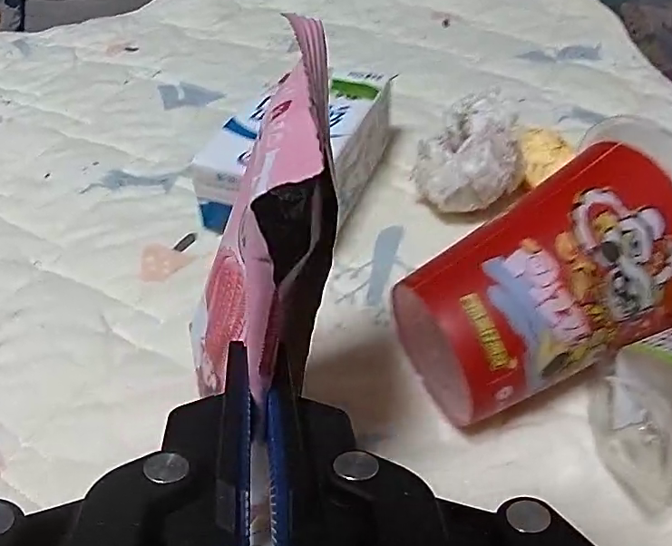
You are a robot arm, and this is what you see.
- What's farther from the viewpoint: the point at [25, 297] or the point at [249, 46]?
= point at [249, 46]
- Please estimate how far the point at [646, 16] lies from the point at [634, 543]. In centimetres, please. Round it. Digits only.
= 108
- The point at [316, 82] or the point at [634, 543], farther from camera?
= point at [634, 543]
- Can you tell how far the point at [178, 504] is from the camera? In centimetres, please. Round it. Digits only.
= 7
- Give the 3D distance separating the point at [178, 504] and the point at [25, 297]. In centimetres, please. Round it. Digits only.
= 21
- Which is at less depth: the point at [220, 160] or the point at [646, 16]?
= point at [220, 160]
